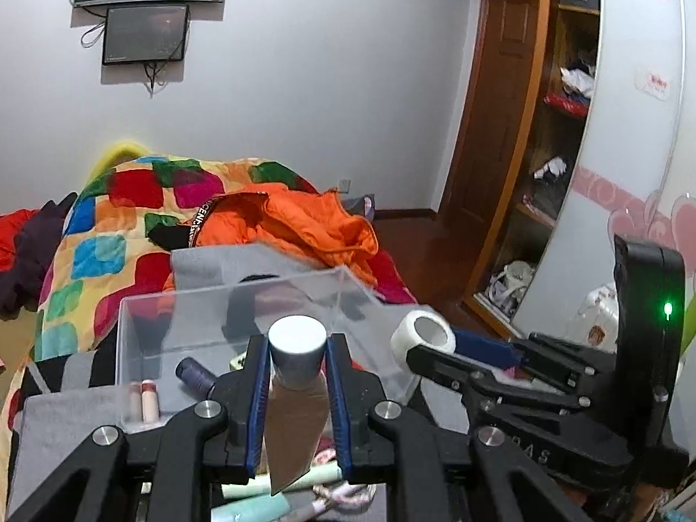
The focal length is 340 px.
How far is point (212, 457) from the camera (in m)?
0.063
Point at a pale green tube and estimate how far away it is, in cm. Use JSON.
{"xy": [328, 472], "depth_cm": 22.9}
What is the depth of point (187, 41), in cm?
134.7
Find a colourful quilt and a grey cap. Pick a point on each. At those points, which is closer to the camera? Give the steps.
Colourful quilt: pixel (107, 259), depth ≈ 63.9 cm
Grey cap: pixel (297, 340), depth ≈ 11.0 cm
Compare the depths: 11.0 < 63.9
Answer: grey cap
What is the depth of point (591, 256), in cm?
93.0
